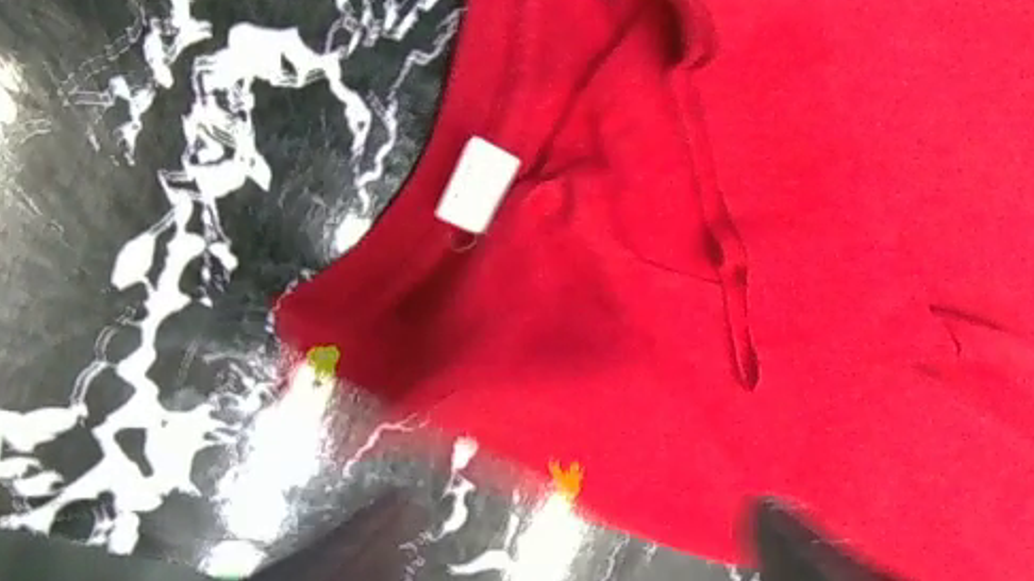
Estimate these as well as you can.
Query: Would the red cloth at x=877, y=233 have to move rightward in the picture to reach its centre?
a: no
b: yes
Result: a
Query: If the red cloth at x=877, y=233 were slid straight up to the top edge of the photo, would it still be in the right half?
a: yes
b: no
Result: a
